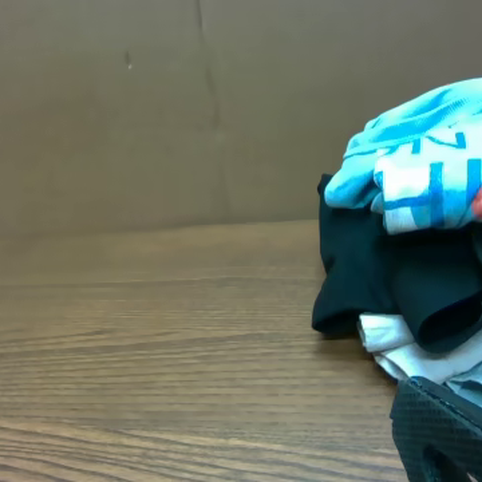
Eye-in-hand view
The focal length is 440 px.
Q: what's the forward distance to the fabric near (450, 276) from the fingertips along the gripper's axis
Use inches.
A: 6.8 in
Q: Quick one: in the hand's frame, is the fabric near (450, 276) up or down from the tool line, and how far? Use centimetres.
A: down 6.6 cm
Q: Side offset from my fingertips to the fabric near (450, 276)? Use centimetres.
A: right 16.7 cm
